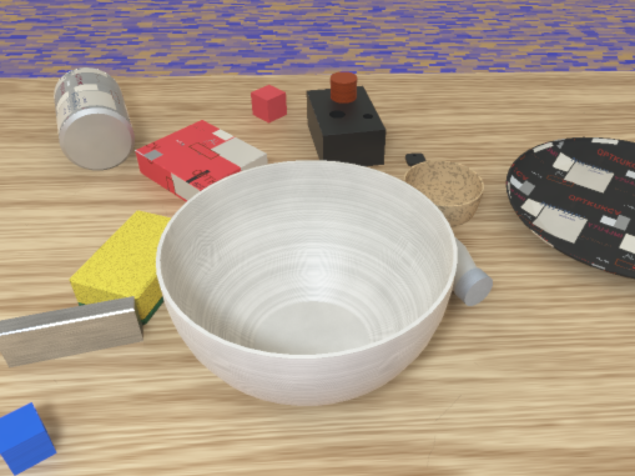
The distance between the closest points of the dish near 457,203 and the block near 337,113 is 53 millimetres.
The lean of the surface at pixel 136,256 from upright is 90 degrees.
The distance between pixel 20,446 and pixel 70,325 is 94 millimetres.
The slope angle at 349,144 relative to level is 90 degrees.
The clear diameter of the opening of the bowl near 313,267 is 195 millimetres.
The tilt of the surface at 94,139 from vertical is 0 degrees.
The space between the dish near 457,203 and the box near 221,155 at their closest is 147 millimetres.
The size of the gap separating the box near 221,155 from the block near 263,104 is 80 millimetres.
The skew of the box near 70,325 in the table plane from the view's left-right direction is 14 degrees.
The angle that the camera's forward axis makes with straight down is 50 degrees.
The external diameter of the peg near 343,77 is 31 millimetres.
